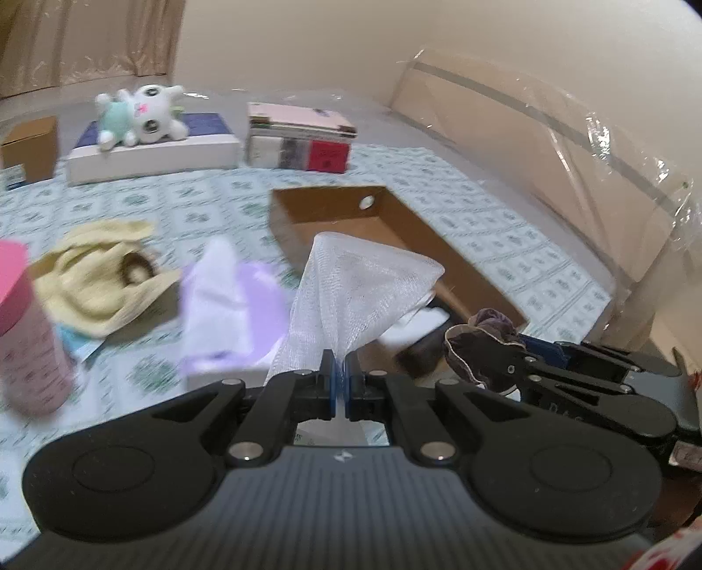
Operator: Tell me how far it is between the purple tissue pack @ (229, 306) and the yellow cloth @ (101, 279).
Robot: roughly 16.1 cm
Operator: Tell me: the yellow cloth @ (101, 279) or the white plush toy @ (139, 114), which is nearer the camera?
Robot: The yellow cloth is closer.
Operator: I need to know: is the patterned bedsheet @ (196, 205) over 30 cm from the camera?
Robot: Yes.
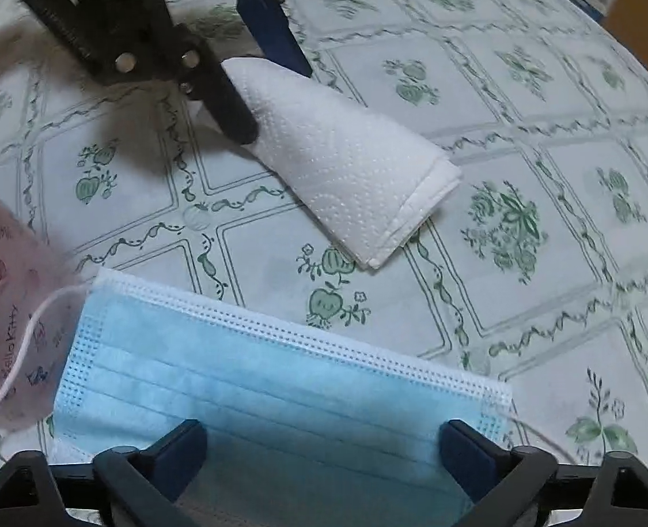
Operator: Tell me how far it is between the point at (292, 513) and the blue pleated surgical face mask @ (266, 387).
Robot: roughly 4.4 cm
Operator: Tell me: the point at (147, 231) or the point at (226, 464), which is nearer the camera?
Robot: The point at (226, 464) is closer.
Operator: I need to know: is the blue pleated surgical face mask @ (266, 387) over 30 cm from the camera?
Robot: No.
